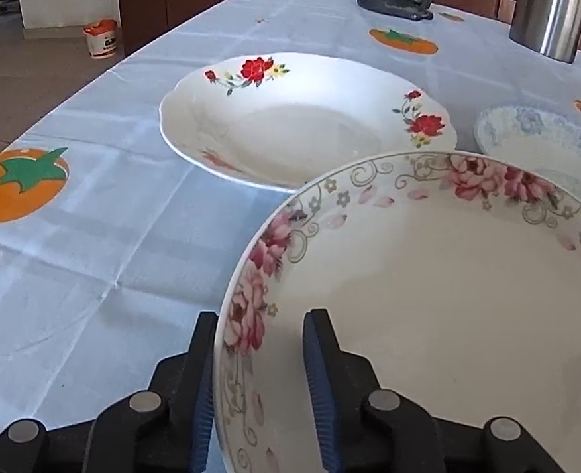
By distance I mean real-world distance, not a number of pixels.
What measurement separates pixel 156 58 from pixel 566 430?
42.6 centimetres

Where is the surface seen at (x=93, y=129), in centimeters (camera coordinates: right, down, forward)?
(-14.0, -7.6, 26.0)

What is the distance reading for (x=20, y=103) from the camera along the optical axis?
6.603 feet

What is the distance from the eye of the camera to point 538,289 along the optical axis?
0.146 meters

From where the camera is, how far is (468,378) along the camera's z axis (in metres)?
0.129

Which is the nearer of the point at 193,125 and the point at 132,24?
the point at 193,125

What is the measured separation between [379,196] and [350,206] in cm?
1.5

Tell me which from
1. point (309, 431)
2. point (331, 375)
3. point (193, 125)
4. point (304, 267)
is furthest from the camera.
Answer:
point (193, 125)

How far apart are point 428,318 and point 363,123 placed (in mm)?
167

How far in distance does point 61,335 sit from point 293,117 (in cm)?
20.1

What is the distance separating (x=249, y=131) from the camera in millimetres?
255

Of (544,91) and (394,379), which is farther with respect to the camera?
(544,91)

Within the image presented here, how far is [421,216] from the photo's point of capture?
163mm

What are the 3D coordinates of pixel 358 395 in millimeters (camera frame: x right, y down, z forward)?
(15, 34, 83)

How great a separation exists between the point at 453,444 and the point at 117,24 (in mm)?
3229

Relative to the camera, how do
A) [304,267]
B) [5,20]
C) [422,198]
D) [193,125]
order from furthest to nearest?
[5,20]
[193,125]
[422,198]
[304,267]

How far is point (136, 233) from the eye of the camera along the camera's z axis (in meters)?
0.189

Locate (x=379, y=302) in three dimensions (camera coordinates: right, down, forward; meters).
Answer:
(0.032, 0.024, 0.145)

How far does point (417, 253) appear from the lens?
0.156 metres

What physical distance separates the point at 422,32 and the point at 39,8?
3848 millimetres

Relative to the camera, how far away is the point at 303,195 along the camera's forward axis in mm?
139

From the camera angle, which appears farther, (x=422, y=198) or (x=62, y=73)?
(x=62, y=73)

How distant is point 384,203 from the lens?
16.1 centimetres
